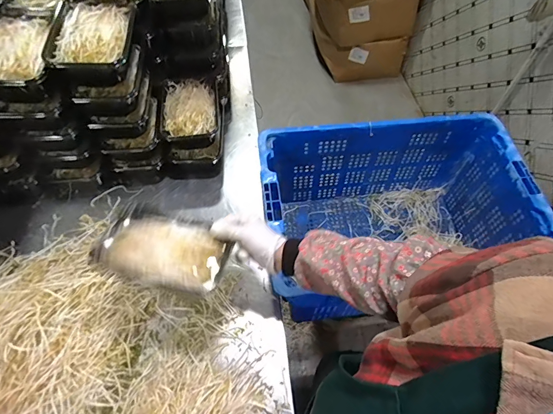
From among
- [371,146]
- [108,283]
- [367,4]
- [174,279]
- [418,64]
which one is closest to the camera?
[174,279]

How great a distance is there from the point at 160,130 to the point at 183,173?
0.132 m

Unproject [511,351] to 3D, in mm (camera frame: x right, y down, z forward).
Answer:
(138, 85, 200)

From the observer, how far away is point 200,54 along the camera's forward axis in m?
0.811

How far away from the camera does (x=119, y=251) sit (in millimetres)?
535

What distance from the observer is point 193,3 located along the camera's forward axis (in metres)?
0.746

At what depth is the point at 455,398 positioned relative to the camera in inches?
9.20

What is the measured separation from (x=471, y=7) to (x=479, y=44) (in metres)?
0.169

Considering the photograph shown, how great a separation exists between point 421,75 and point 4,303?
210.9 centimetres

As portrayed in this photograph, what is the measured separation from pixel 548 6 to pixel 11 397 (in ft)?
5.412

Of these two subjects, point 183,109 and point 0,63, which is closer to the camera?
point 0,63

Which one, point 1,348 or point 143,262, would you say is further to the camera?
point 1,348

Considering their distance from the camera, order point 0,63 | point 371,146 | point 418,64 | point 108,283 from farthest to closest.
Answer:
point 418,64 > point 371,146 > point 108,283 > point 0,63

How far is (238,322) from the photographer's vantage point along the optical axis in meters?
0.683

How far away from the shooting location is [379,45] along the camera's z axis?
6.447ft

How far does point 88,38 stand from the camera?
61.7 cm

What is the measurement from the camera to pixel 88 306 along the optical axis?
0.680 m

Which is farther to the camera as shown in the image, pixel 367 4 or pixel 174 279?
pixel 367 4

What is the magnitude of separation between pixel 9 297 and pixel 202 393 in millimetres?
381

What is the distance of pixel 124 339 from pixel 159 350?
6.4 centimetres

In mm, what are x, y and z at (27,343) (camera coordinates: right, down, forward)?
(-407, 225, 623)

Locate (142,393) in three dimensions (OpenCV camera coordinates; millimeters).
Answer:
(-222, 312, 617)

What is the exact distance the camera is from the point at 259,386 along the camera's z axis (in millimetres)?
625
